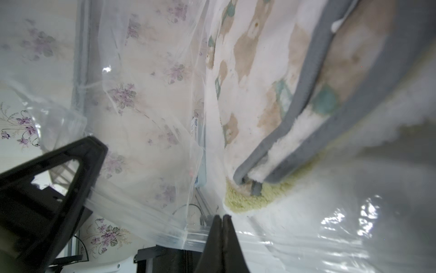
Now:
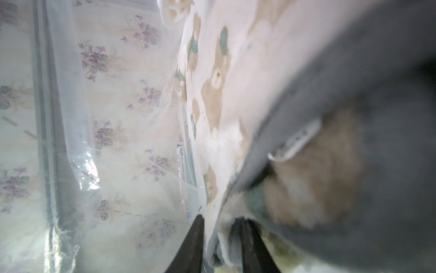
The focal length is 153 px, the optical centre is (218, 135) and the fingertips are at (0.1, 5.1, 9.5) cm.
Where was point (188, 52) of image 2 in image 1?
[223, 17]
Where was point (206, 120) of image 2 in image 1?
[234, 75]
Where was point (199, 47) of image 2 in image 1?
[236, 10]
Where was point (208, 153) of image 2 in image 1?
[232, 103]
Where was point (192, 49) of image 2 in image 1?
[228, 13]
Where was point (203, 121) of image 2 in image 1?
[230, 78]
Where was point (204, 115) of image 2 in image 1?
[232, 72]
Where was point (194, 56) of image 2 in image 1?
[230, 19]
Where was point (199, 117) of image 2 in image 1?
[226, 76]
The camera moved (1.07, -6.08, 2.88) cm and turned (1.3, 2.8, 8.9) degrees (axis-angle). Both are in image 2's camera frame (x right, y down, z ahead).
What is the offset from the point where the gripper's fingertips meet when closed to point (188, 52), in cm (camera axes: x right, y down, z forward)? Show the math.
Match in image 1: (223, 17)
Lens distortion: small, but non-square pixels can throw off triangulation
Depth ≈ 21.7 cm
Right of the camera ≈ -4.3 cm
Down from the camera ≈ -11.0 cm
From the fingertips = (right, down, depth) − fingertips = (-4.3, -11.0, 21.7) − (0.1, 5.1, 9.5) = (-4.4, -16.1, 12.2) cm
Would closing now pinch that exact spot? no
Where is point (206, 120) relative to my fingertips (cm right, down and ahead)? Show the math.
Match in image 1: (234, 75)
Lens distortion: small, but non-square pixels can throw off triangulation
Depth ≈ 15.8 cm
Right of the camera = (x − centre x) × depth ÷ focal length = (206 − 218) × 15.8 ÷ 153 = -1.2 cm
Down from the camera = (y − centre y) × depth ÷ focal length = (120 − 135) × 15.8 ÷ 153 = -1.5 cm
From the fingertips = (right, down, depth) − fingertips = (-1.2, -1.5, 15.8) − (0.1, 5.1, 9.5) = (-1.3, -6.6, 6.3) cm
Would closing now pinch that exact spot? no
